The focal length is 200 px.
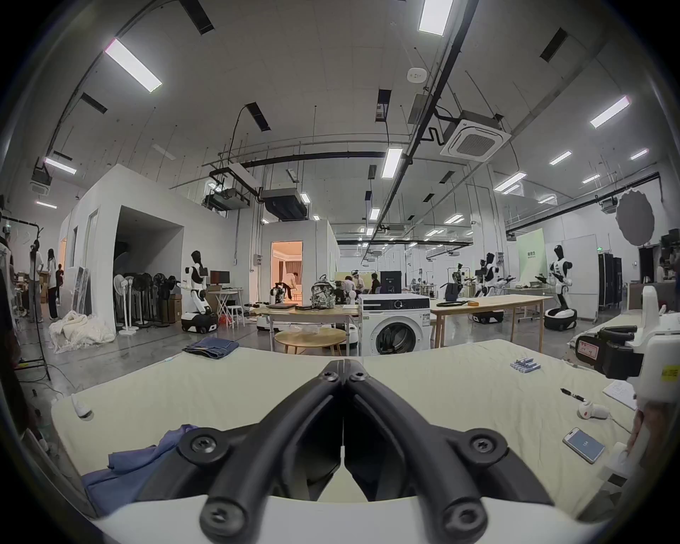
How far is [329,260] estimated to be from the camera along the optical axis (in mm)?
7109

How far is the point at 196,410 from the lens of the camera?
1.428ft

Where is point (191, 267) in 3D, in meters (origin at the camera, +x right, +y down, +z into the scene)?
(-2.807, -0.101, 3.144)

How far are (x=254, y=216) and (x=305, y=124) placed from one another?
3.373 m

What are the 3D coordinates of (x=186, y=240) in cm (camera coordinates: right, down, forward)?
(-388.1, -81.3, 408.7)

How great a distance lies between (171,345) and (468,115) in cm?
581.2

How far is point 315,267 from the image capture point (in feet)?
21.920

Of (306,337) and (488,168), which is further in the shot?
(488,168)

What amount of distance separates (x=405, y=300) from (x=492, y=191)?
7.154 m

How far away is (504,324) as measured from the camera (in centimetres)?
327.4

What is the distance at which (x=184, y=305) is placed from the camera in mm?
3934

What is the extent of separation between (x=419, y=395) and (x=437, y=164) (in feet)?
26.207

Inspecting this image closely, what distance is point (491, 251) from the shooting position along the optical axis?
554.3cm

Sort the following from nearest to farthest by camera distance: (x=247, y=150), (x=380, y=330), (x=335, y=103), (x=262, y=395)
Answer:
(x=262, y=395), (x=380, y=330), (x=335, y=103), (x=247, y=150)

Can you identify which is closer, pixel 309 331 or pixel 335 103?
pixel 309 331

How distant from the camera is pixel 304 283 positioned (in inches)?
262.48

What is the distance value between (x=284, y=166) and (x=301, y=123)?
2.288 m

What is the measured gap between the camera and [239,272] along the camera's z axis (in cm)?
595.6

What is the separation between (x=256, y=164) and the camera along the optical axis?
13.086ft

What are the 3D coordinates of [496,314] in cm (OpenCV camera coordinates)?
(342.3, 92.5, 351.4)

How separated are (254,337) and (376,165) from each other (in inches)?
271.36

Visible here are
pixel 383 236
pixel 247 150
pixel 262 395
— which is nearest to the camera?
pixel 262 395
